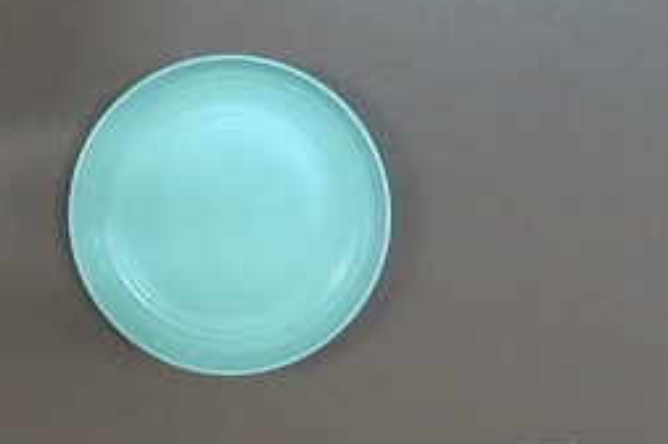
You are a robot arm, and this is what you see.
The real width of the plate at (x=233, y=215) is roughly 20cm.
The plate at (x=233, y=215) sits 64cm from the camera.
